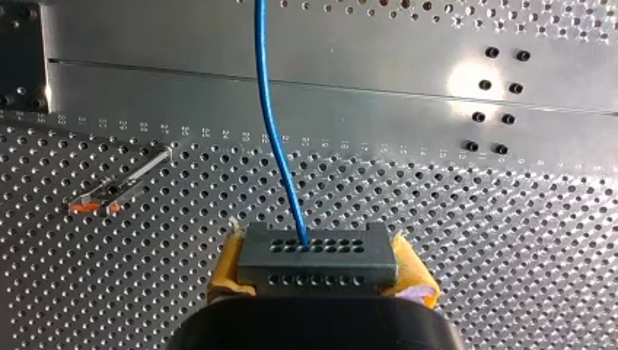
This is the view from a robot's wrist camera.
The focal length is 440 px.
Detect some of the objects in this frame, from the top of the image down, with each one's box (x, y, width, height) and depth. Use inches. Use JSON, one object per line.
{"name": "black metal plate", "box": [0, 1, 48, 111], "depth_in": 16.1}
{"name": "black screw", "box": [19, 9, 19, 11], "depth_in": 15.6}
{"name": "black screw", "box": [485, 47, 15, 11], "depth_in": 16.3}
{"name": "black screw", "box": [509, 83, 14, 12], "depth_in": 16.6}
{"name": "black screw", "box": [0, 95, 15, 11], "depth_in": 16.4}
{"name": "black screw", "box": [32, 98, 15, 11], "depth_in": 16.5}
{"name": "metal tool with orange tips", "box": [66, 147, 106, 69], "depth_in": 12.3}

